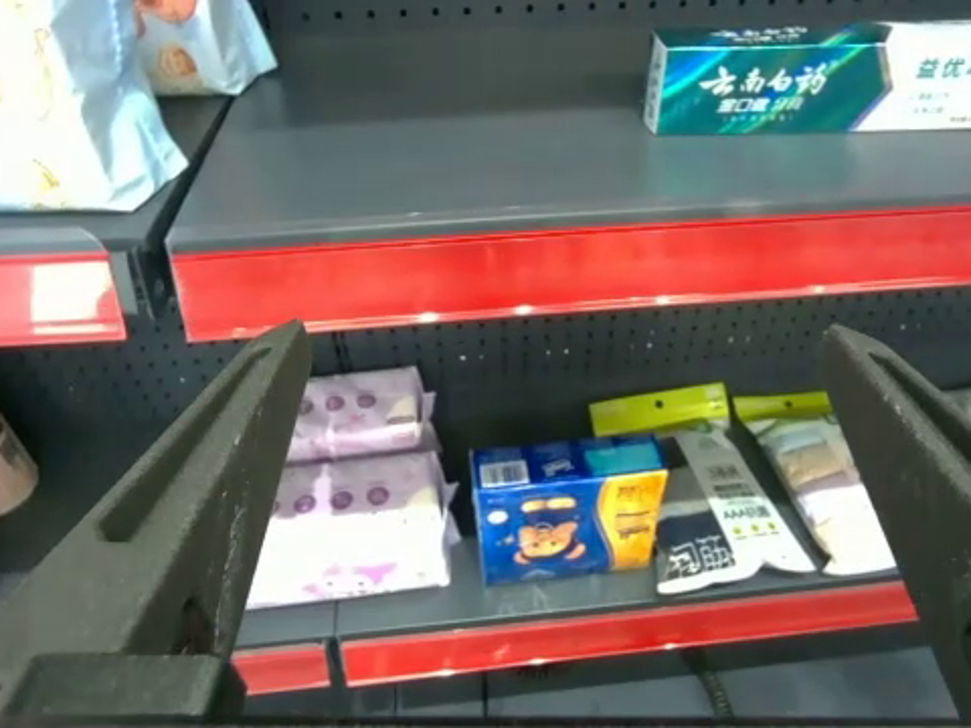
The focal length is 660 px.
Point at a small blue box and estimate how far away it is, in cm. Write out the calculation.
Pixel: (567, 512)
Endpoints: (475, 518), (660, 500)
Size in the image = sqrt((660 - 475)^2 + (518 - 500)^2) = 186 px
True size ≈ 15.9 cm
Depth = focal length * true size / size in the image = 660 * 15.9 / 186 = 56.4 cm
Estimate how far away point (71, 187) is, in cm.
31.6
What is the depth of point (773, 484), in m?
0.703
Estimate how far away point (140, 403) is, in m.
0.762
